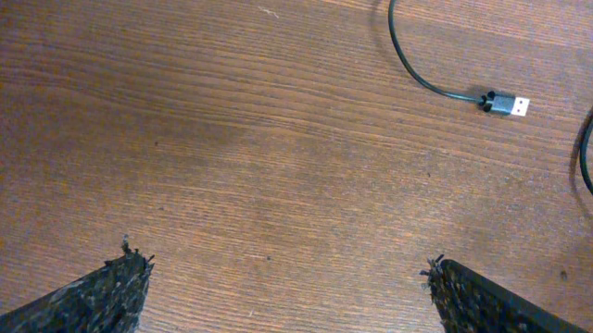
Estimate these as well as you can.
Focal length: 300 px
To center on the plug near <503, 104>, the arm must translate right.
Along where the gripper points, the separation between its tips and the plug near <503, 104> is 5.4 in.
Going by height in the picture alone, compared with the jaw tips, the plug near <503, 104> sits higher.
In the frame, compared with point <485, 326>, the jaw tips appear higher.
